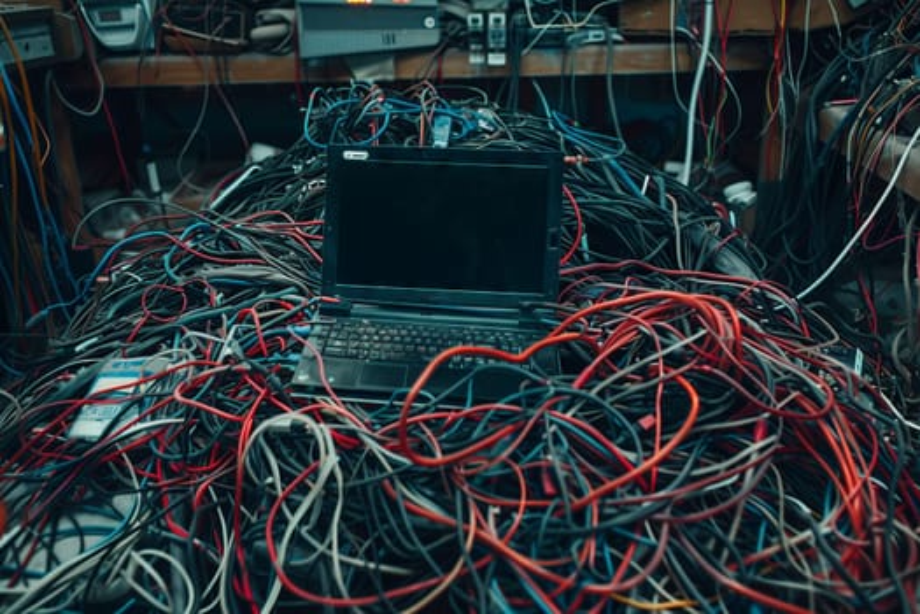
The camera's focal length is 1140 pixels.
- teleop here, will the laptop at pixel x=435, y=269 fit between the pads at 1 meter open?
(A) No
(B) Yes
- B
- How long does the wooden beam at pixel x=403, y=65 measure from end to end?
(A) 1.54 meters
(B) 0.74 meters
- A
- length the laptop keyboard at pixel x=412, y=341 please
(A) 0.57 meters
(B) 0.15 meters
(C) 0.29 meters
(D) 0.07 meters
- C
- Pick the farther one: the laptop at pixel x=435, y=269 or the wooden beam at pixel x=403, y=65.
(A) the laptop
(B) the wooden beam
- B
